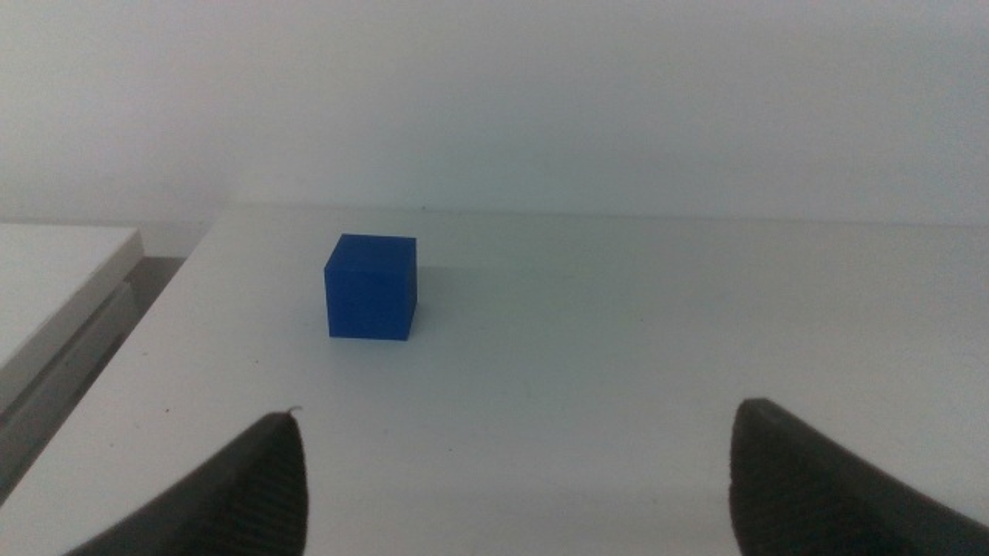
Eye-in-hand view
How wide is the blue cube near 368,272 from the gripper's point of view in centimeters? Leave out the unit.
5.6
